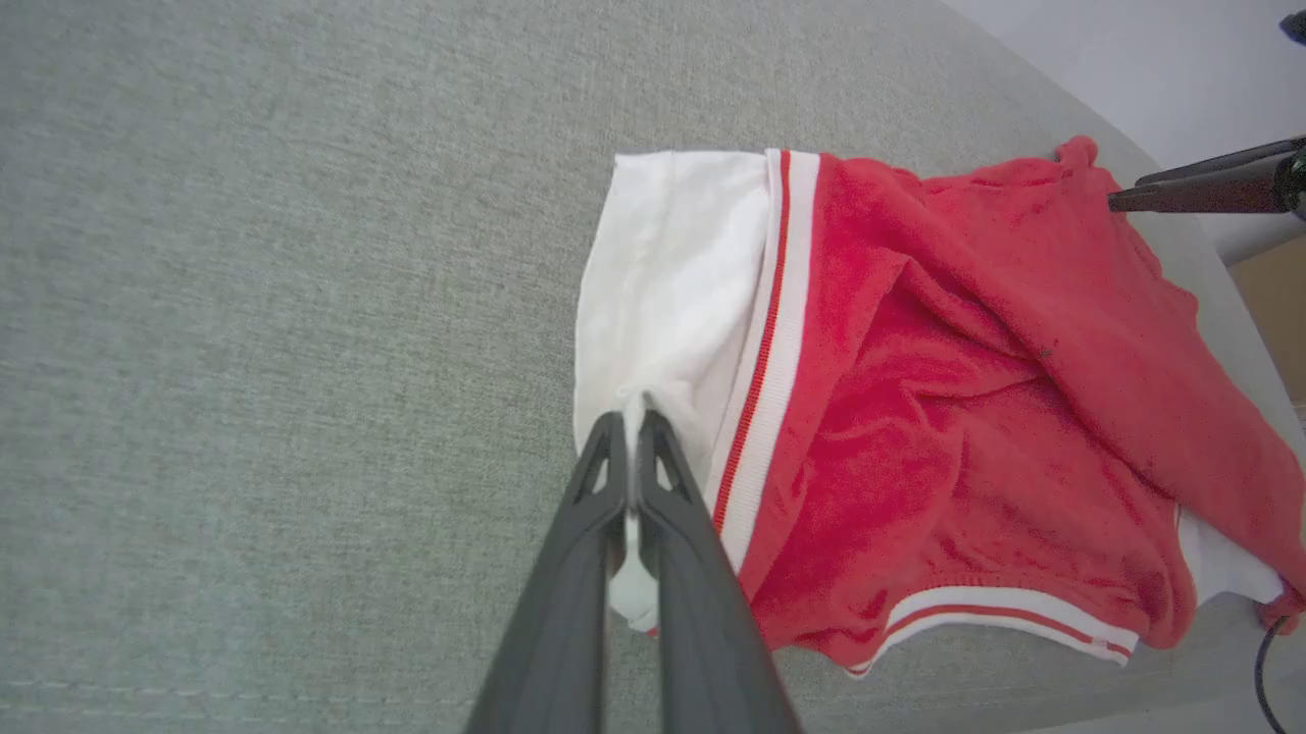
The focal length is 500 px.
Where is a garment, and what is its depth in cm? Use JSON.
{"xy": [969, 408], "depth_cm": 18.1}
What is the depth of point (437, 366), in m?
0.128
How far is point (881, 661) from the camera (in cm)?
17.2
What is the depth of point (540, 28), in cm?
16.2
